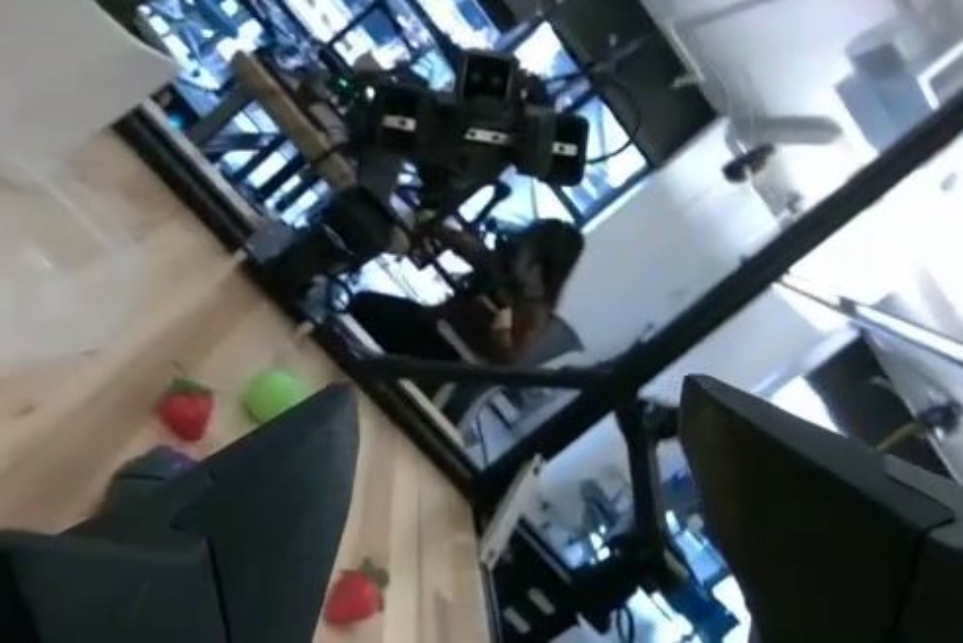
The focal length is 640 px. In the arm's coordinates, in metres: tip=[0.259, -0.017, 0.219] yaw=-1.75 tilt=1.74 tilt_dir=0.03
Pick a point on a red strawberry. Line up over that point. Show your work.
Red strawberry: pixel (187, 400)
Where the gripper would land: below the picture
Error right in the picture ≈ -0.064 m
Error up in the picture ≈ 0.301 m
Picture right, in the arm's axes = (cos(yaw), sin(yaw)) = (cos(-1.75), sin(-1.75)) = (-0.178, -0.984)
Picture up, in the arm's axes = (-sin(yaw), cos(yaw)) = (0.984, -0.178)
Move = error right × picture right + error up × picture up = -0.064 × (-0.178, -0.984) + 0.301 × (0.984, -0.178) = (0.308, 0.009) m
Goal = tip + move = (0.259, -0.017) + (0.308, 0.009) = (0.567, -0.008) m
Distance to move = √(0.308² + 0.009²) = 0.308 m
Lined up to begin with (within 0.02 m)? 0.308 ≥ 0.02, so no
